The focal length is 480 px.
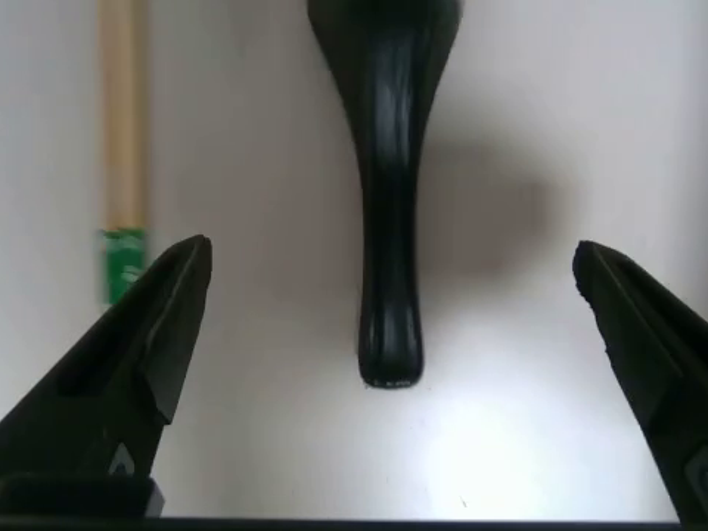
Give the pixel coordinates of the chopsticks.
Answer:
(121,118)

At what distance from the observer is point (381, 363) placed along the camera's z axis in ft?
0.579

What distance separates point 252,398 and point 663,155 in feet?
0.593

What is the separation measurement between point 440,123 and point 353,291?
70 mm

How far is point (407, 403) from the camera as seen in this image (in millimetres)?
191

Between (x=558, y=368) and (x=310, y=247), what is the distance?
4.23 inches

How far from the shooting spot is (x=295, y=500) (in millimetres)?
199

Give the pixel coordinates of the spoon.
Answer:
(390,177)

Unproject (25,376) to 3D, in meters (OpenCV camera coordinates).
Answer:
(-0.131, 0.045, 0.193)

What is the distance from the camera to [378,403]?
19.1cm

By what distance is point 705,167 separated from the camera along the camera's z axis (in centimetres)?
17.4

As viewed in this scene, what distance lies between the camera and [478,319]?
7.33 inches

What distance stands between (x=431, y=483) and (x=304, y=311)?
8.7 cm

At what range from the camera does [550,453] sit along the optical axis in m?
0.192

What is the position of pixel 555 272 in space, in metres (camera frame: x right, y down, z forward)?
(0.077, 0.003, 0.182)

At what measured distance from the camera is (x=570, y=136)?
17.5cm
